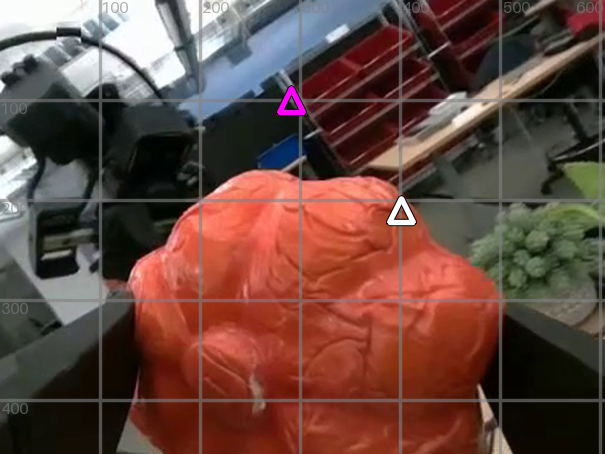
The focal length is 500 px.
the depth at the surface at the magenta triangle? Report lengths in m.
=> 4.449
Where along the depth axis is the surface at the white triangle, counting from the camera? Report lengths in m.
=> 0.093
